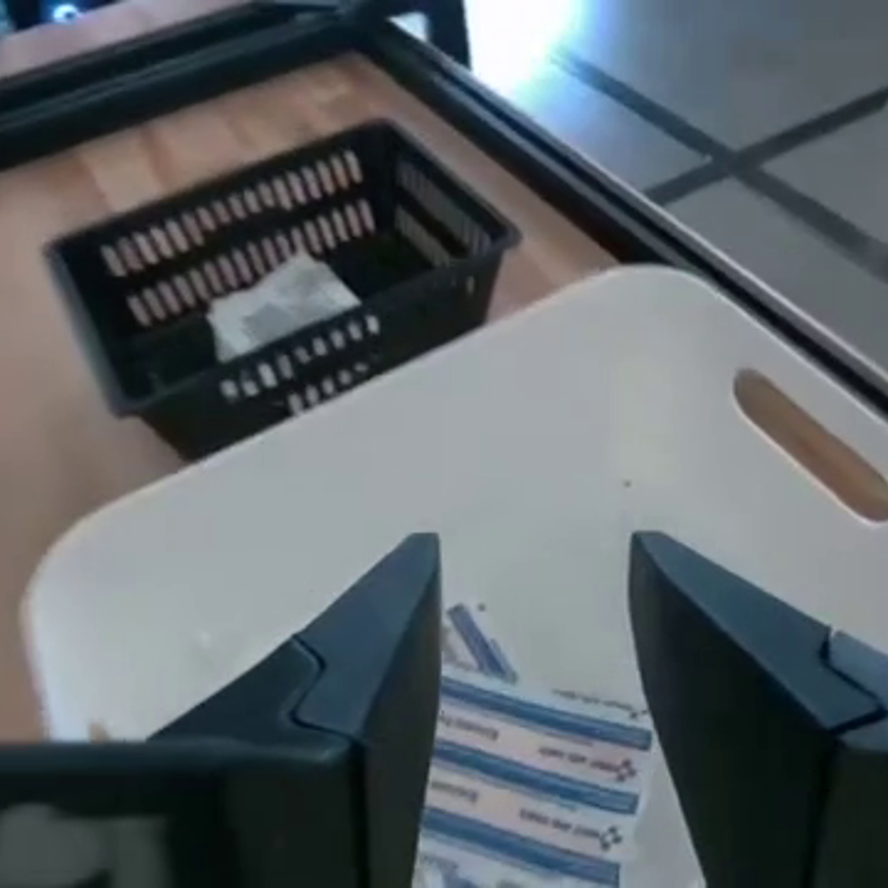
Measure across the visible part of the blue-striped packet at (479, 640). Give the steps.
True size ≈ 2.1 cm
Edges: (479, 605), (479, 672)
Apparent size = 672 − 605 = 67 px
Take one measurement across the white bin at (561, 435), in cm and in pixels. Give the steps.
True size ≈ 10.7 cm
Edges: (512, 319), (538, 681)
Apparent size = √((538 − 512)² + (681 − 319)²) = 363 px
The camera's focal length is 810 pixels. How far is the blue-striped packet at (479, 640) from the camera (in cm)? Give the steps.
Distance from the camera = focal length × true size ÷ apparent size = 810 × 2.1 ÷ 67 = 25.4 cm
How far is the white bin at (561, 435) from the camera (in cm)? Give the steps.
Distance from the camera = focal length × true size ÷ apparent size = 810 × 10.7 ÷ 363 = 23.9 cm
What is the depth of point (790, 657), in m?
0.070
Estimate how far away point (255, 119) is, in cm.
47.1
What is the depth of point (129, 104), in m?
0.471
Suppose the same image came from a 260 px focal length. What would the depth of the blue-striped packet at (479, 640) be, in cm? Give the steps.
Distance from the camera = focal length × true size ÷ apparent size = 260 × 2.1 ÷ 67 = 8.1 cm
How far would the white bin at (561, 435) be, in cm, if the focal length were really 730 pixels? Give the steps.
Distance from the camera = focal length × true size ÷ apparent size = 730 × 10.7 ÷ 363 = 21.5 cm
